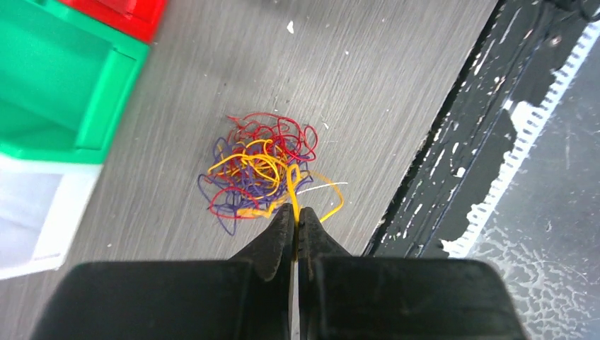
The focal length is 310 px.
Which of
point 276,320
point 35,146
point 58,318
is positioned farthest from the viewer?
point 35,146

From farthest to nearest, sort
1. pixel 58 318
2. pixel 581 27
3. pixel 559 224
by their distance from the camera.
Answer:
pixel 559 224 → pixel 581 27 → pixel 58 318

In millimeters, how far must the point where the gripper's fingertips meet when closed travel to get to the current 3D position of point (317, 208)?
219

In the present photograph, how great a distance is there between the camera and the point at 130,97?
0.990 ft

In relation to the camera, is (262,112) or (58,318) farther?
(262,112)

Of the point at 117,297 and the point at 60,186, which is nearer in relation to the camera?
the point at 117,297

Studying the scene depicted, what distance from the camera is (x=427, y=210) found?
15.26 inches

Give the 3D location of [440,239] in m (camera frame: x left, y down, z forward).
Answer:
(-0.185, 0.088, 0.400)

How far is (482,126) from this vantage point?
36.5 centimetres

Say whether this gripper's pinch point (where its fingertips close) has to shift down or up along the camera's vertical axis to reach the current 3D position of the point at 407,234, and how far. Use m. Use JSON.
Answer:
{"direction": "down", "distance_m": 0.063}

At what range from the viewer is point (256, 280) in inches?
1.70

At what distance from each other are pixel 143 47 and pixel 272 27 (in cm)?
11.9

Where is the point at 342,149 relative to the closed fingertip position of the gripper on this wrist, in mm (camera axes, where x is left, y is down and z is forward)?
(-51, -44, 199)

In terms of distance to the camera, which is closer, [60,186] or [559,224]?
[60,186]

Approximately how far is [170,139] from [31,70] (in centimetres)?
13.4

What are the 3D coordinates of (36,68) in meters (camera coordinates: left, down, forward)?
(0.245, -0.096, 0.281)

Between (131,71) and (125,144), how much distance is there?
0.08 metres

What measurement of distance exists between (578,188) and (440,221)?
0.659ft

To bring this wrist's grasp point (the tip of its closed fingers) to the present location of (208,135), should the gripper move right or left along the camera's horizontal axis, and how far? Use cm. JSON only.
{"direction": "left", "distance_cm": 9.4}

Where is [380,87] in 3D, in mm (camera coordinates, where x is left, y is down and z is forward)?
(-88, -92, 334)

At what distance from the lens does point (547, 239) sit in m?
0.43

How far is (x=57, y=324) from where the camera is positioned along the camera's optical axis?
1.20 inches

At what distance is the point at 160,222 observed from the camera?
0.34 meters

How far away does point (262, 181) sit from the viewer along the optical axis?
1.083 feet

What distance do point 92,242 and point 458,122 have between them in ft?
1.45

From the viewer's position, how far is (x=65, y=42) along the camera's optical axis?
279 mm
